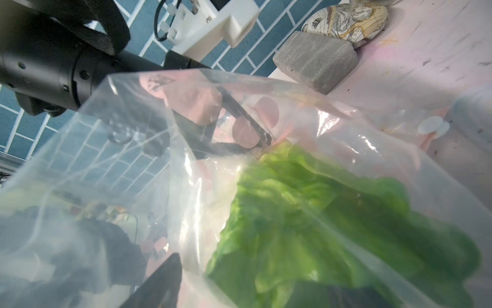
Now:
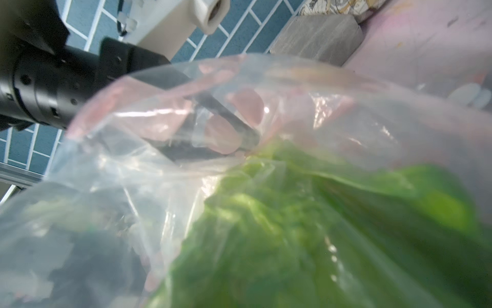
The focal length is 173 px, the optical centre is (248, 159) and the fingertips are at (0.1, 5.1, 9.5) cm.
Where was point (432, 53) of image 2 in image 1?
[410, 85]
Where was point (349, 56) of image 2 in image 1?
[345, 75]
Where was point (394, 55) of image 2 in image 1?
[382, 82]
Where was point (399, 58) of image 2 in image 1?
[385, 85]
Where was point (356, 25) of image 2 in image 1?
[352, 51]
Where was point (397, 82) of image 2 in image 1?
[384, 105]
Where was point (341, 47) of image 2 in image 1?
[340, 68]
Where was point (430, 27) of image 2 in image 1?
[410, 63]
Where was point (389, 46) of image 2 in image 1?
[378, 73]
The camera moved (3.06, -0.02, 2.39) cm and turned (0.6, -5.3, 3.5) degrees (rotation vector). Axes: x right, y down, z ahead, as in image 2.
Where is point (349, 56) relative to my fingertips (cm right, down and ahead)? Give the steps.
In image 1: (345, 75)
Lens distortion: small
Without the rotation = (345, 75) rotated by (-0.6, 5.3, -3.5) degrees = (361, 66)
Shift in x = 361 − 349 = 12 px
Pixels from centre = 361 − 248 = 113 px
Depth = (focal length × move right − pixels from centre × move ahead) ÷ shift = (173 × 3.06 − 113 × 2.39) ÷ 12 = (529.38 − 270.07) ÷ 12 = 259.31 ÷ 12 = 21.6 cm
Right of the camera ≈ 12.6 cm
Down from the camera ≈ -12.1 cm
Offset = (right, down, depth) − fingertips = (12.6, -12.1, 21.6) − (0.1, 5.1, 9.5) = (12.5, -17.2, 12.1) cm
Would closing now pinch that exact spot? no
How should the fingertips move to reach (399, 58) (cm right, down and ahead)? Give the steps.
In image 1: (385, 85)
Lens distortion: small, but non-square pixels can throw off triangulation
Depth ≈ 16.3 cm
Right of the camera ≈ 14.2 cm
Down from the camera ≈ -8.9 cm
Offset = (right, down, depth) − fingertips = (14.2, -8.9, 16.3) − (0.1, 5.1, 9.5) = (14.1, -14.0, 6.8) cm
Would closing now pinch that exact spot? no
